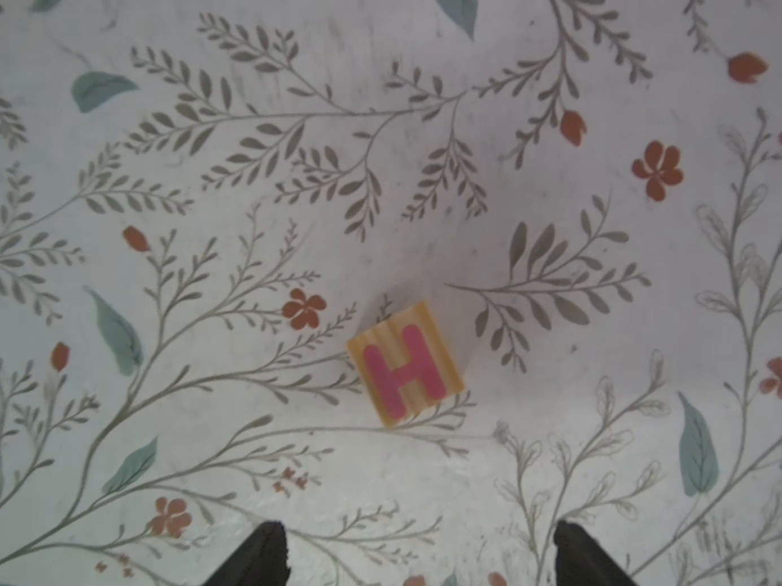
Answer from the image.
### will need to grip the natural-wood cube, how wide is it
28 millimetres.

